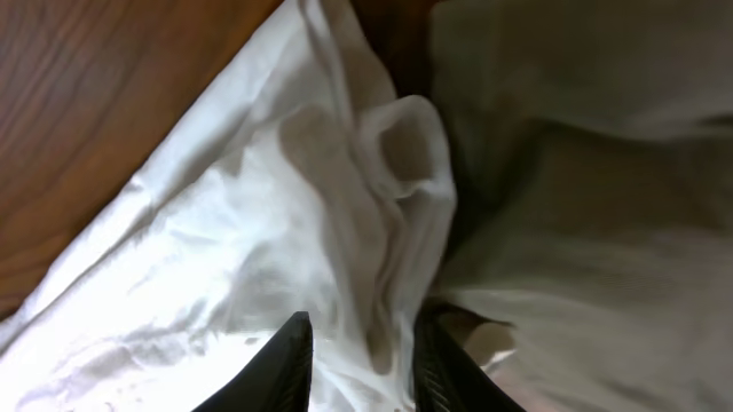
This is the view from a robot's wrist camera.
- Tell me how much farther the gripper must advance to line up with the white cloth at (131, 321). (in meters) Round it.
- 0.08 m.
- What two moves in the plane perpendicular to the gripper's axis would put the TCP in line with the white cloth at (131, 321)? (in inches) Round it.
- 5 in to the left, then 3 in down.
